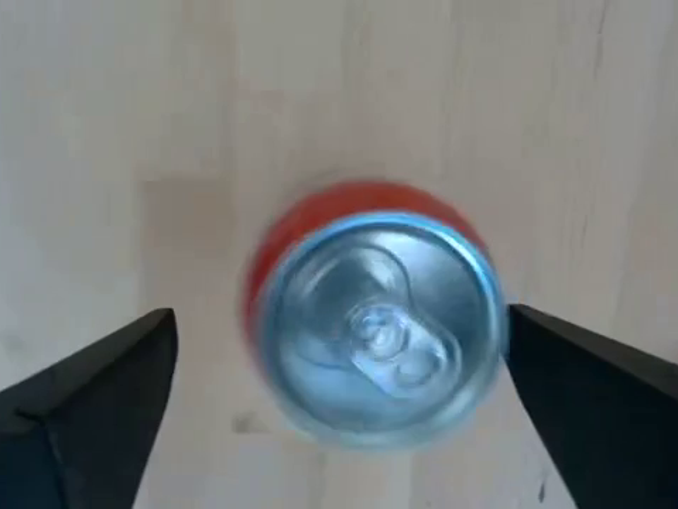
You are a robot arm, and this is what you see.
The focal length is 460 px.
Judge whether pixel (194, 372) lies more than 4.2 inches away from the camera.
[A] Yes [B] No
A

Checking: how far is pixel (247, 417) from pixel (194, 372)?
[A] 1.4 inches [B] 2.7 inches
A

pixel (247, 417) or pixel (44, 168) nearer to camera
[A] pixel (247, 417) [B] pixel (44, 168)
B

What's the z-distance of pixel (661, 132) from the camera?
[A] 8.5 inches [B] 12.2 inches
A

